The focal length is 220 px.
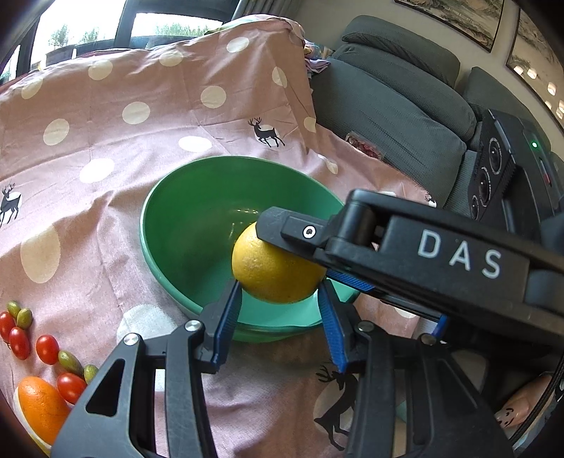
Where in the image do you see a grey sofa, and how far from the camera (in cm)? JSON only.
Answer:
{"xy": [388, 106], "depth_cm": 57.9}

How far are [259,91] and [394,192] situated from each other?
45.3 centimetres

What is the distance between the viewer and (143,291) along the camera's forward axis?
143 millimetres

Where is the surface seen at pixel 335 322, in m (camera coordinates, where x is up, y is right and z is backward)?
(-0.038, 0.022, -0.082)

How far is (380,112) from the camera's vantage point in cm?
57.9

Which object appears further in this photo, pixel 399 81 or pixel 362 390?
pixel 399 81

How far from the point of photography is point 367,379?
51 mm

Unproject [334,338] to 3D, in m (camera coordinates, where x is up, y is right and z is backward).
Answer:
(-0.045, 0.022, -0.081)

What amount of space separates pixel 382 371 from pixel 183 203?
220mm

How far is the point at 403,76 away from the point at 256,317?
3.118ft

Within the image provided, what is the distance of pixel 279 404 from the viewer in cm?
11.5

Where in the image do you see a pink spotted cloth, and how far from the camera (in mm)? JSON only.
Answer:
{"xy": [106, 141], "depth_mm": 289}

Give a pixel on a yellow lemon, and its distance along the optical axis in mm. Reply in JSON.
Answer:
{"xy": [277, 270], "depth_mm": 106}

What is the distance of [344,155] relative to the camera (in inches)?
22.46

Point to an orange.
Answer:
(42,405)

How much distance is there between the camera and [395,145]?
556 millimetres

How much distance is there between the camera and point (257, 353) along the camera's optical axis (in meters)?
0.15

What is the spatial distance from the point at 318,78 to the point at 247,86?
1.121 feet

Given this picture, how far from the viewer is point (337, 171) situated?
516mm

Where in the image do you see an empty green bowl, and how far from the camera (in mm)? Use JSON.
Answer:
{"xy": [197, 211], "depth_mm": 228}

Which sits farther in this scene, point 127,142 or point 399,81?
point 399,81

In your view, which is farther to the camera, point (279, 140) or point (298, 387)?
point (279, 140)
